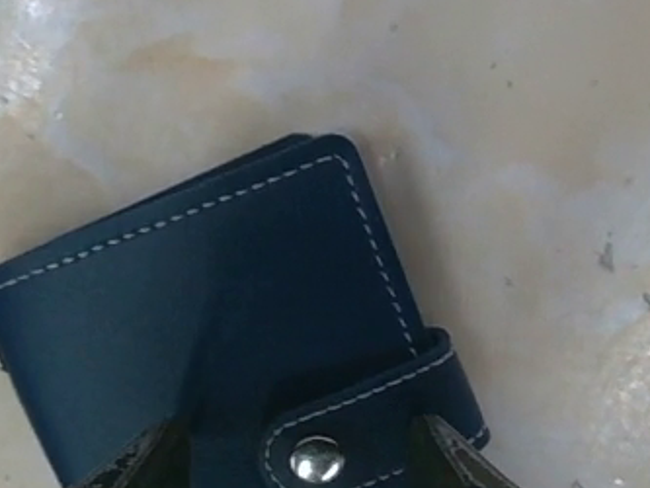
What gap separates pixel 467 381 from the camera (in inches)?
5.94

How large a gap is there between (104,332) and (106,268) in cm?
1.2

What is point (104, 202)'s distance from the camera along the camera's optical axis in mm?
165

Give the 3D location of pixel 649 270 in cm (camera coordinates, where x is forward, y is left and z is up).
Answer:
(15.5, -5.9, -0.5)

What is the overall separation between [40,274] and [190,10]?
5.5cm

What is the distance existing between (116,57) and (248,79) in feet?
0.08

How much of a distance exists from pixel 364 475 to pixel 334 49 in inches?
3.03

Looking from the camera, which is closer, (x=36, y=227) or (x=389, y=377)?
(x=389, y=377)

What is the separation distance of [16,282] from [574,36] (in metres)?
0.11

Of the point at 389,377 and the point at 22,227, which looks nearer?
the point at 389,377

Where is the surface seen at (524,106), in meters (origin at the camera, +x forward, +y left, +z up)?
(0.153, -0.035, 0.024)

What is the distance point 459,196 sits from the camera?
157 millimetres

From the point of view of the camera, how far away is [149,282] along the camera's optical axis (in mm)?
150

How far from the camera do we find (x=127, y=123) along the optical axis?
162mm

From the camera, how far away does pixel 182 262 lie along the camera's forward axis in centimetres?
14.8

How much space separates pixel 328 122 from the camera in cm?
15.8

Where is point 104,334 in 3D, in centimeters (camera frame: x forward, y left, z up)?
(15.2, 4.0, -1.7)

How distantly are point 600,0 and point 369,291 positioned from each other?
0.06m

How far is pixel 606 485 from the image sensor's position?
0.16 meters

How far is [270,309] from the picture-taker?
0.487 ft
